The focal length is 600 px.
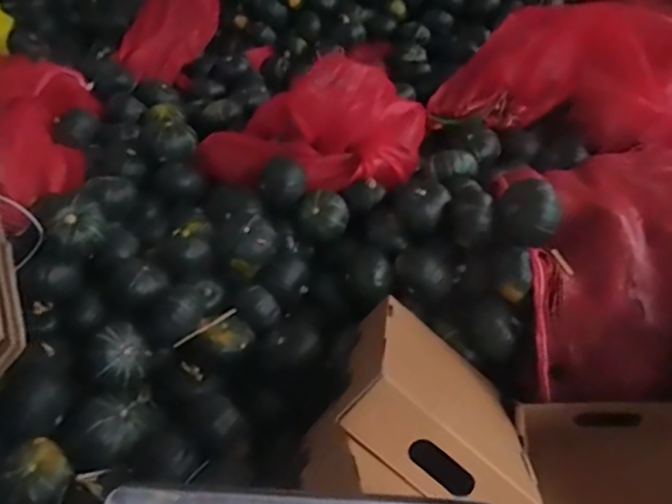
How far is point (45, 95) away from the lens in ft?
3.874

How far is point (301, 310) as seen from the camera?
0.973 metres

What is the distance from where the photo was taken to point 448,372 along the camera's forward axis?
735mm

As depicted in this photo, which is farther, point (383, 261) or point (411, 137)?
point (411, 137)

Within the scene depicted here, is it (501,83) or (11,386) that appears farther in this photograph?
(501,83)

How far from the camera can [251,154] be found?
1.197 m

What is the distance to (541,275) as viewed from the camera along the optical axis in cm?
83.3

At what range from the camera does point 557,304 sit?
0.804m

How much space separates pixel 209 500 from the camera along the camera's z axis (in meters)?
0.360

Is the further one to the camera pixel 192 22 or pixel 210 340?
pixel 192 22

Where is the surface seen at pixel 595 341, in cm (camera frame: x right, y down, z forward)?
(33.7, 11.6, 76.9)

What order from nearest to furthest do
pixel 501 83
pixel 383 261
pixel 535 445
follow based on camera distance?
pixel 535 445 → pixel 383 261 → pixel 501 83

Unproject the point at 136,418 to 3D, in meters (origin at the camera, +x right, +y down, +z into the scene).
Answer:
(-0.265, 0.222, 0.810)

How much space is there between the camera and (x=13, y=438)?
80.2 centimetres

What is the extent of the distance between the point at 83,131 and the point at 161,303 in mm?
589

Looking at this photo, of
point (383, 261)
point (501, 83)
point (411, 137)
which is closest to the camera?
point (383, 261)

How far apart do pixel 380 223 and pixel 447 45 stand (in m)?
0.762

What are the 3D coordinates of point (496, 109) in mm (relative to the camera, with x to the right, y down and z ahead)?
(330, -293, 1221)

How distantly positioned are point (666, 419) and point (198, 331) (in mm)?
616

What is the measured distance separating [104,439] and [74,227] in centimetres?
33.1

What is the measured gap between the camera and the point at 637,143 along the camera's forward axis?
109.7cm

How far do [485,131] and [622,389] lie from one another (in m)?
0.594

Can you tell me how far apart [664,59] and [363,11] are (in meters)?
0.776
